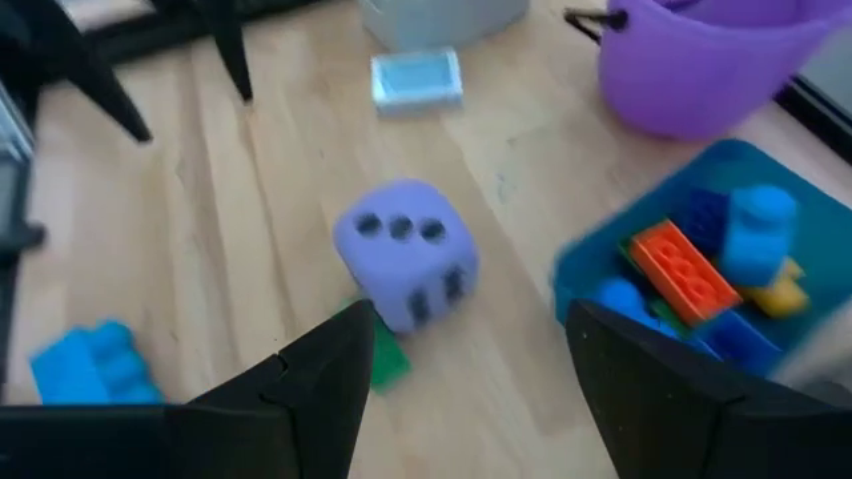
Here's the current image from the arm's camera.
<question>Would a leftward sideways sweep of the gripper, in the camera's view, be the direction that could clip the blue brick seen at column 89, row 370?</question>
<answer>Yes</answer>
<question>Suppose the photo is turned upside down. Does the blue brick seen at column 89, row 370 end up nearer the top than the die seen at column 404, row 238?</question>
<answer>Yes</answer>
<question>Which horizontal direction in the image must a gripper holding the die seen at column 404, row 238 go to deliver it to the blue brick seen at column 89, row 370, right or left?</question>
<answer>Left</answer>
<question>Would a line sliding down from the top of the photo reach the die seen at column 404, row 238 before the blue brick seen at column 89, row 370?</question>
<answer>Yes</answer>
